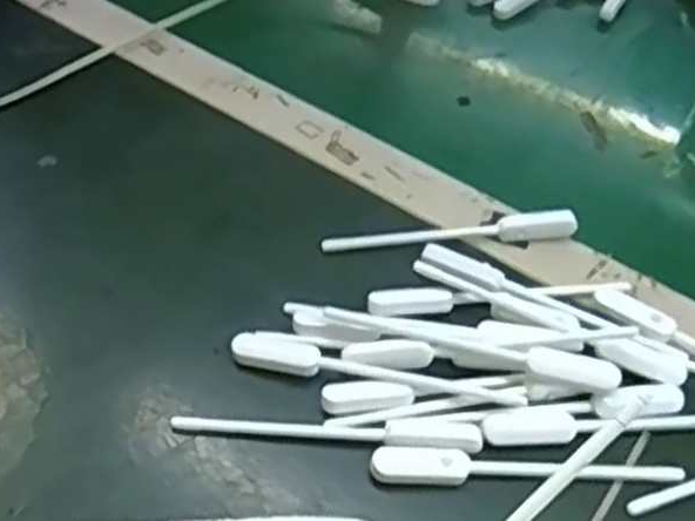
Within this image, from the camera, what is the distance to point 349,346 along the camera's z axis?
0.436 metres

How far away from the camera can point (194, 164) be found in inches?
20.84

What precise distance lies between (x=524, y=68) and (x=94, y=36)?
0.304 metres

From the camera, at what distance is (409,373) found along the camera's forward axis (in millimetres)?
431

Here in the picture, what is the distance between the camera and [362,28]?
0.671m

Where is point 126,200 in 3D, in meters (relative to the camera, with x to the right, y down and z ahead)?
(-0.129, -0.035, 0.507)

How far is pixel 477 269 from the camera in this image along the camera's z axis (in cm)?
47.1

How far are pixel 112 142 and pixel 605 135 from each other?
31.8 centimetres

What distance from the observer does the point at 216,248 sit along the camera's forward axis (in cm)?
48.8

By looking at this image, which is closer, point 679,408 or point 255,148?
point 679,408

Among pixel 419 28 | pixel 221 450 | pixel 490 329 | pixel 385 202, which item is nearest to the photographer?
pixel 221 450

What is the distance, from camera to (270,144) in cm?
54.1

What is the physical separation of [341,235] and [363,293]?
0.043m

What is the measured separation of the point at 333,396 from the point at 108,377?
0.111 metres

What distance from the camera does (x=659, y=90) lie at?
0.660 metres

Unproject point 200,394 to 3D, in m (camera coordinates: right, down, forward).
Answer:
(-0.071, 0.065, 0.423)

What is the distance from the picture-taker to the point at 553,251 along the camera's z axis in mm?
500

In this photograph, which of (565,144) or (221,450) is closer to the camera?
(221,450)

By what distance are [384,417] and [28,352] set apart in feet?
0.590

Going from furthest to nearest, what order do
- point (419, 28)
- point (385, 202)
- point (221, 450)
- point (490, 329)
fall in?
point (419, 28) → point (385, 202) → point (490, 329) → point (221, 450)

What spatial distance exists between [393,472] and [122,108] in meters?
0.306

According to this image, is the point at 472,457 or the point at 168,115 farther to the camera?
the point at 168,115

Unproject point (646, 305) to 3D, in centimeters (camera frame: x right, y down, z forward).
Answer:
(15.7, 2.4, 46.6)
